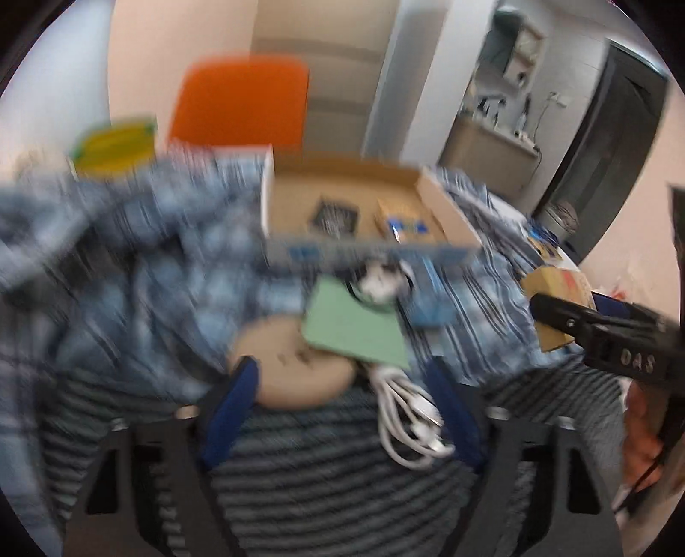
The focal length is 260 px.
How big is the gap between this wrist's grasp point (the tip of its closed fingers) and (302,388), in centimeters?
3.0

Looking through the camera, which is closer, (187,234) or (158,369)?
(158,369)

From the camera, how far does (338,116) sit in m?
0.925

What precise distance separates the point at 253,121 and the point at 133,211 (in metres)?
0.474

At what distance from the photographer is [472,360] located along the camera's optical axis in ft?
0.710

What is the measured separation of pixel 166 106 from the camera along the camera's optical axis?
96.9cm

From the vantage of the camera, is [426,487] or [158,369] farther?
[158,369]

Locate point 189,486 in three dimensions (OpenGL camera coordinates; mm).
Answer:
(-36, -46, -41)

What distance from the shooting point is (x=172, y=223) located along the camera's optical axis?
20.3 cm

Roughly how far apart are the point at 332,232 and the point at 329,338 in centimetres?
12.5

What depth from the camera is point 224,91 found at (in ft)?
1.494

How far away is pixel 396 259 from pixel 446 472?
18.8 centimetres

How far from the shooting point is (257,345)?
0.163 metres

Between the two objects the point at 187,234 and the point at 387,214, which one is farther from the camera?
the point at 387,214

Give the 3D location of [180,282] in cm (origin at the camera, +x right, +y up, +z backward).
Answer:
(-13.9, 0.6, -19.6)

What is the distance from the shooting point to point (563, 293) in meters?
0.137

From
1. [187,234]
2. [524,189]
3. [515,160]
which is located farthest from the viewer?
[524,189]

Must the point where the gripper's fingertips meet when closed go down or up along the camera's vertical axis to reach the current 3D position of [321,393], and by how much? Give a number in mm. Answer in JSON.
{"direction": "down", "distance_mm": 23}

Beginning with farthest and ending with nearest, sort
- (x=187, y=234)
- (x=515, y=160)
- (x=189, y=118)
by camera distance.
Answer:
(x=515, y=160) → (x=189, y=118) → (x=187, y=234)

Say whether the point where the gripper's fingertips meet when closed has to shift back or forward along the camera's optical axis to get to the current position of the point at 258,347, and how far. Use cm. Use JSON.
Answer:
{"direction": "forward", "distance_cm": 3.0}

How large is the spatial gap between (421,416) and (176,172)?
1.221 feet

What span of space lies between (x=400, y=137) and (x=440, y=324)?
4.206 feet

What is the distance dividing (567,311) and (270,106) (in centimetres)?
64.9

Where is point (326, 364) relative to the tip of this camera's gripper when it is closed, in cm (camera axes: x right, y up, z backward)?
(-0.9, -1.0, -2.1)

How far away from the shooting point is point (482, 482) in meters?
0.043

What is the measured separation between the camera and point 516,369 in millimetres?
207

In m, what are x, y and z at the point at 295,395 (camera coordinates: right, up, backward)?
(-0.026, -0.057, -0.133)
